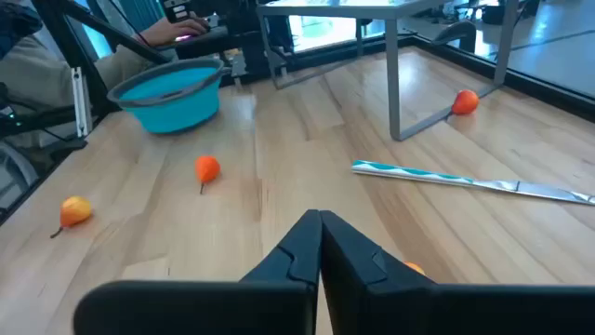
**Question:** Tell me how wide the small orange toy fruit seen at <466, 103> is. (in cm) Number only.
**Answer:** 2.9

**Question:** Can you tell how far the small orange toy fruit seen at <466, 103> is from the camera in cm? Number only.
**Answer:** 39.3

